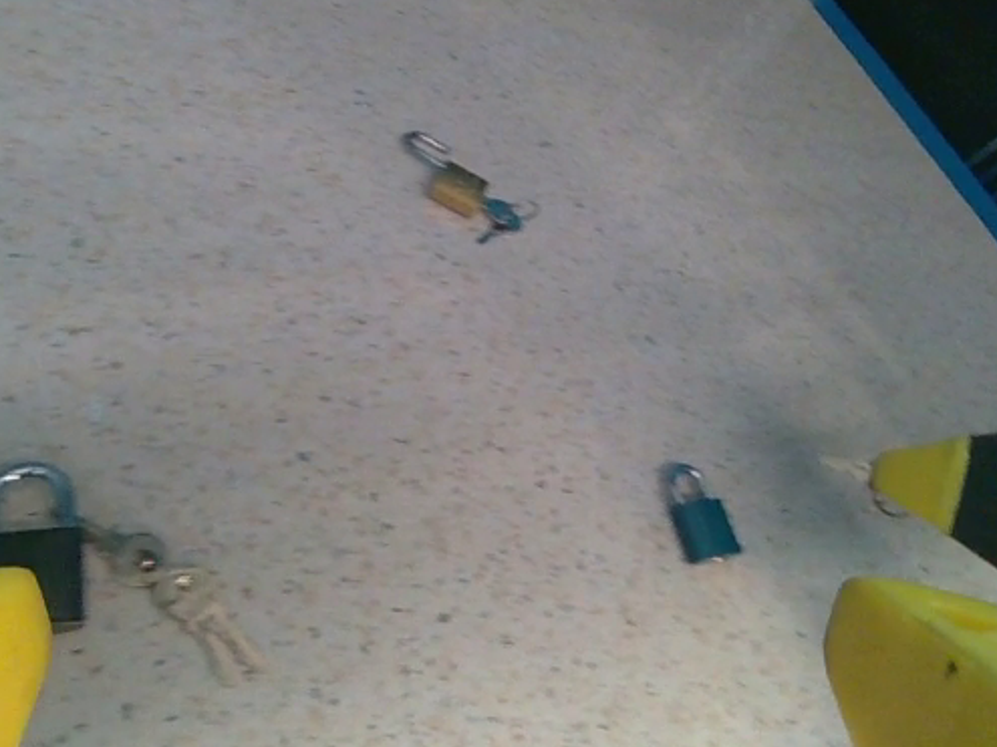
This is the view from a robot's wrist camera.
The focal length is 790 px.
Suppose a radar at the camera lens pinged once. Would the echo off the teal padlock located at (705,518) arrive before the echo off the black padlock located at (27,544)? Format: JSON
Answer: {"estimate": "no"}
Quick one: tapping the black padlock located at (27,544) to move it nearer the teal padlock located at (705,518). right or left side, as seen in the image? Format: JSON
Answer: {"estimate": "left"}
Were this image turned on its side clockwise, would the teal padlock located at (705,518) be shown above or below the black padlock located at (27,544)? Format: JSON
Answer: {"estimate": "below"}
